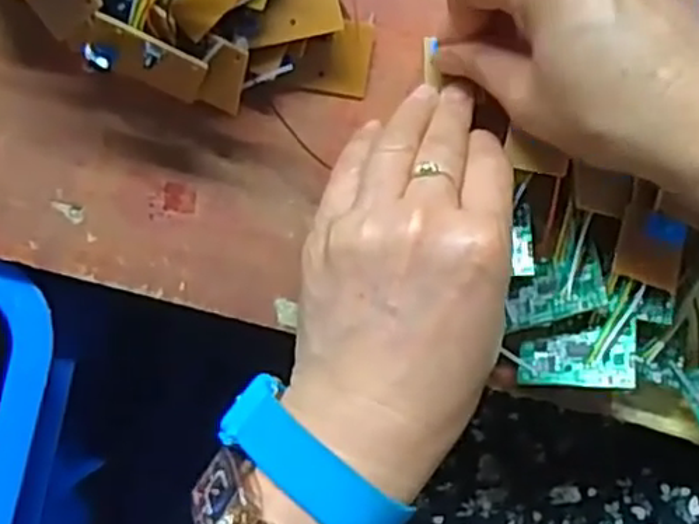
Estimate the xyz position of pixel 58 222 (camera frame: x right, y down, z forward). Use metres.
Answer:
(-0.125, -0.018, 0.358)

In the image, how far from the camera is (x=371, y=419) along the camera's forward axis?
0.27m

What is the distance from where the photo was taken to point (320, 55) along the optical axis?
1.134ft

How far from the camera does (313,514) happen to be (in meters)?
0.28

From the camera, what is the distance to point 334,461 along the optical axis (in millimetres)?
279

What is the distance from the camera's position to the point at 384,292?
27.2 cm

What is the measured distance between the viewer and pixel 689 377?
330 mm

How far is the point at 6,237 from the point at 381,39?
182 millimetres

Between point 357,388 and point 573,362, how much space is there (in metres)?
0.10

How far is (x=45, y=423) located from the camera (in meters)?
0.41

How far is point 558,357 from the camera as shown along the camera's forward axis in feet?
1.06

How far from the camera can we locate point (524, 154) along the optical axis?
0.32 meters

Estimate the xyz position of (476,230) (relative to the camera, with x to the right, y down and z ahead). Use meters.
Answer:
(0.041, -0.011, 0.271)

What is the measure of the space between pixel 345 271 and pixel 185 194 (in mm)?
106

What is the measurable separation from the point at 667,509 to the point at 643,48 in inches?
8.62

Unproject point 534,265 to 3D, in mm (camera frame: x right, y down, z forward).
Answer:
(73, 1, 332)

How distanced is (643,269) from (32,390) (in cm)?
26.1
